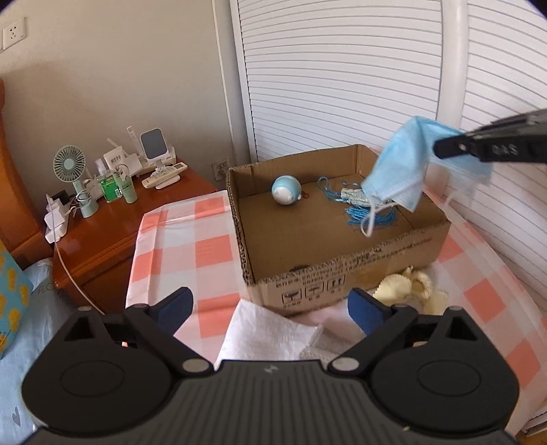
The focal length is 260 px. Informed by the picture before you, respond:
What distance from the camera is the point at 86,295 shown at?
1.555 feet

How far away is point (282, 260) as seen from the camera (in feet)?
1.065

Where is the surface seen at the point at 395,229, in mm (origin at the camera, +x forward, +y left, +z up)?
(338, -178, -1)

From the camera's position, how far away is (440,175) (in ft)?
1.394

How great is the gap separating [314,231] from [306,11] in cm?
58.8

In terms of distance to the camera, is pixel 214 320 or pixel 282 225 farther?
pixel 282 225

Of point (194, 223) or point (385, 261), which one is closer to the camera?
point (385, 261)

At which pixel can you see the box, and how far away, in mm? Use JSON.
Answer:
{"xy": [342, 274], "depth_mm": 246}

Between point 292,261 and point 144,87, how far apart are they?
2.562 ft

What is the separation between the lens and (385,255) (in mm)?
247

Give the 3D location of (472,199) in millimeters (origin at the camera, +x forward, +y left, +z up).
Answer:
(386, -396, 57)

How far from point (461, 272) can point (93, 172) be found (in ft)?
3.309

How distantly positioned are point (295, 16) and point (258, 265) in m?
0.665

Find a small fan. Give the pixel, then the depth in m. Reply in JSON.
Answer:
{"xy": [70, 164], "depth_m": 0.510}

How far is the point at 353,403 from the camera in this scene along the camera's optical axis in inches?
1.71

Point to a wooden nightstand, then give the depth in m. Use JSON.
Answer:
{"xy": [113, 226], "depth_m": 0.538}

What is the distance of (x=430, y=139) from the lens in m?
0.187

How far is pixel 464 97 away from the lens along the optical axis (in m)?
0.306

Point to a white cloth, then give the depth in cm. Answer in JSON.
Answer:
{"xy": [270, 335], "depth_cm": 24.0}

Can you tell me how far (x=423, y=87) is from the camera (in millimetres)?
391

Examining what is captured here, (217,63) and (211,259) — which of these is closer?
(211,259)

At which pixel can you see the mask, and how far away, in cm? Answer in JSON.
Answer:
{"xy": [407, 164], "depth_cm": 19.2}

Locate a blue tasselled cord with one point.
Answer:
[358, 215]
